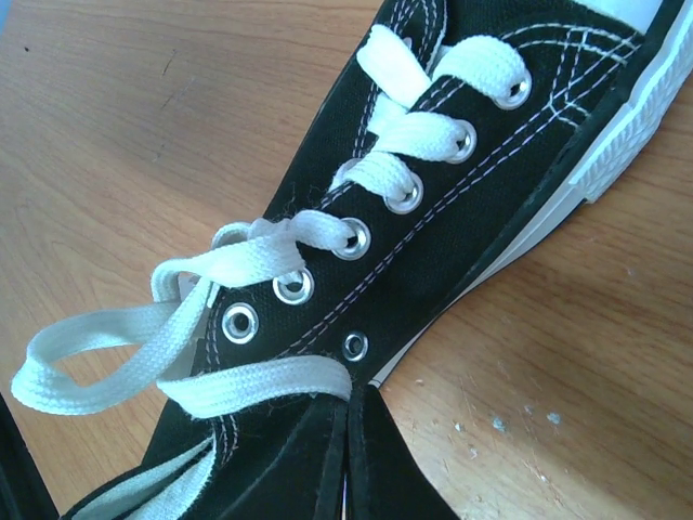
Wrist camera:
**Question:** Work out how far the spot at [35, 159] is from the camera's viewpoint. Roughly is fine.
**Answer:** About 34 centimetres.

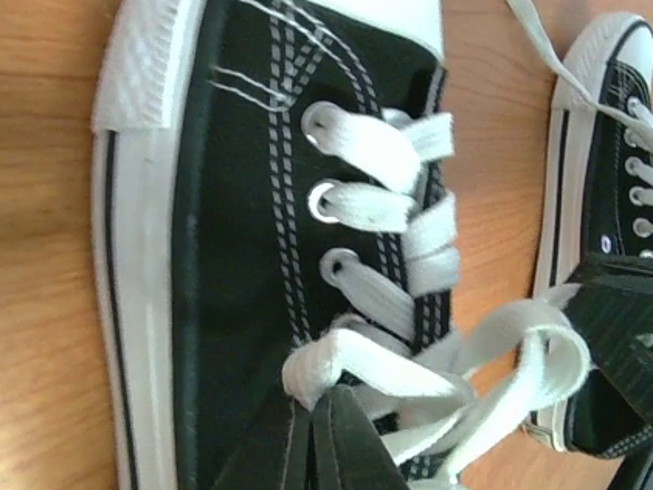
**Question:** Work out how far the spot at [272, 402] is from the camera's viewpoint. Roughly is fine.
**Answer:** About 9 centimetres.

